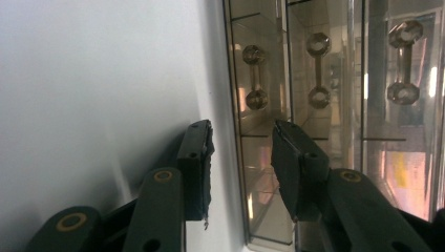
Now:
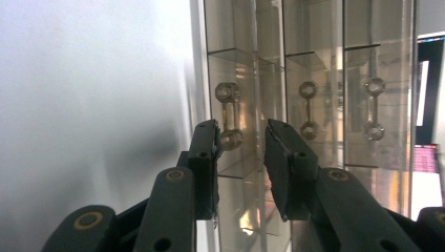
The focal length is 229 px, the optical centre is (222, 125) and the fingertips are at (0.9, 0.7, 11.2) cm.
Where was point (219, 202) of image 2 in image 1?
[211, 201]
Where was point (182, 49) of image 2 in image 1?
out of view
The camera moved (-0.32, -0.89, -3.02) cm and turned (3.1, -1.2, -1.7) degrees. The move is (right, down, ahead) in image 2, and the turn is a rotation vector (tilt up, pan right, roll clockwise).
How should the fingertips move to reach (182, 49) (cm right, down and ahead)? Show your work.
Same point in image 1: out of view, so can't triangulate
Depth ≈ 11.9 cm
Right of the camera = (x − centre x) × depth / focal length = (182 − 222) × 11.9 / 229 = -2.1 cm
Down from the camera = (y − centre y) × depth / focal length = (49 − 125) × 11.9 / 229 = -3.9 cm
From the fingertips = (right, down, depth) − fingertips = (-2.1, -3.9, 11.9) − (0.9, 0.7, 11.2) = (-3.0, -4.6, 0.7) cm
Between the fingers? no
